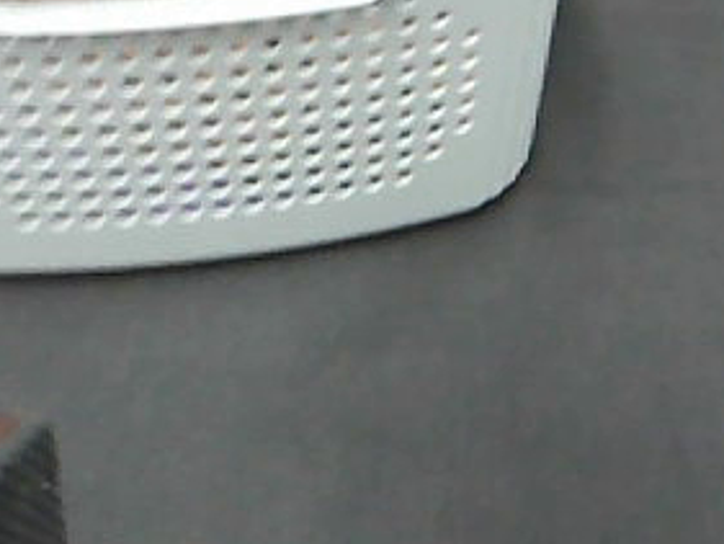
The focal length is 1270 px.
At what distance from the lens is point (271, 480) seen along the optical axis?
16.01 inches

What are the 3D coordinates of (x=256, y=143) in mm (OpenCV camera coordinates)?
(-33, -40, 400)

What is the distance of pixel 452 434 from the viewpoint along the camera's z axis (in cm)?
41.5

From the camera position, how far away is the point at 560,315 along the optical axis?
1.445 ft

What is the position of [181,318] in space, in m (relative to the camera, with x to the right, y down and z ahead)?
(-0.061, 0.015, 0.443)

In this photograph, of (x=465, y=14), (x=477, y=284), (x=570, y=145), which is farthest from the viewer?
(x=570, y=145)

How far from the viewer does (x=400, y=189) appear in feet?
1.435

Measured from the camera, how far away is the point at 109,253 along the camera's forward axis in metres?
0.439

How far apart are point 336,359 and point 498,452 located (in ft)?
0.208

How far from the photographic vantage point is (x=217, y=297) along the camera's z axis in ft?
1.470

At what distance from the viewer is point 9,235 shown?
16.87 inches

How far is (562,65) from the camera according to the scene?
515 mm

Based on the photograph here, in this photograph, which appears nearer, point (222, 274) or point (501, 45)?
point (501, 45)

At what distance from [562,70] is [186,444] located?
21.7 cm

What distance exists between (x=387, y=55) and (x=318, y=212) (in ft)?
0.251

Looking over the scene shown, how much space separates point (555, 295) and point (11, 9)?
20.6cm

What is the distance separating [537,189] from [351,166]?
0.088 m

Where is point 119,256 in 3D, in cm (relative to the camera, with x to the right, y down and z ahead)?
(-8.2, -0.6, 44.1)

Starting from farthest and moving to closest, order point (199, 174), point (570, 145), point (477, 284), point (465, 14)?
1. point (570, 145)
2. point (477, 284)
3. point (199, 174)
4. point (465, 14)

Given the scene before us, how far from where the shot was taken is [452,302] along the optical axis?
17.50 inches

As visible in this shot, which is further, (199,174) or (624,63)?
(624,63)

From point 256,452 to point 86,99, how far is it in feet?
0.403

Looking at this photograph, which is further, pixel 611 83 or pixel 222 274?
pixel 611 83
